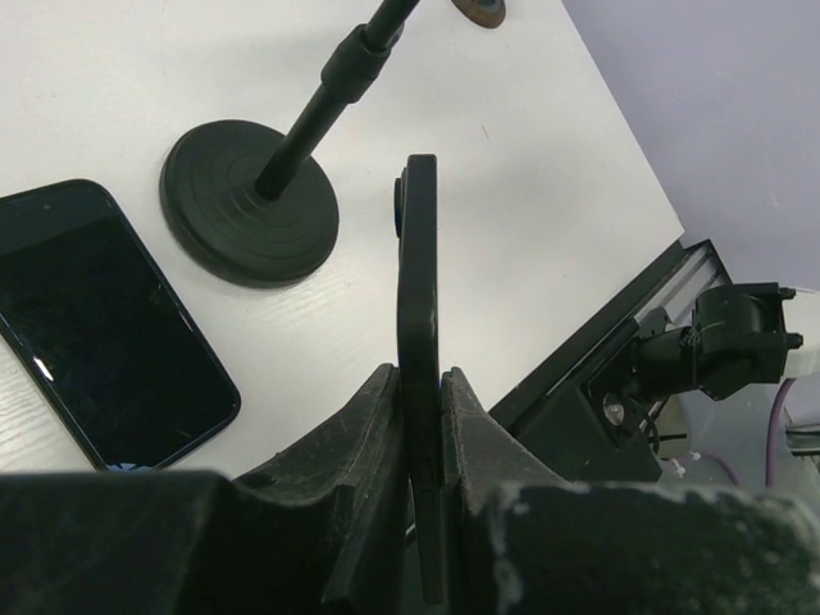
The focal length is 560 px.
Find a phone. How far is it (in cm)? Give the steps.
Position in the image: (45, 250)
Edges: (8, 196), (187, 452)
Size in the image = sqrt((187 - 8)^2 + (452 - 196)^2) = 312 px
Real size: about 15.2 cm
Depth = focal length * real size / size in the image = 560 * 15.2 / 312 = 27.3 cm
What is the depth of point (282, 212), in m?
0.36
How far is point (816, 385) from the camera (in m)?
0.79
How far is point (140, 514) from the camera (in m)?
0.03
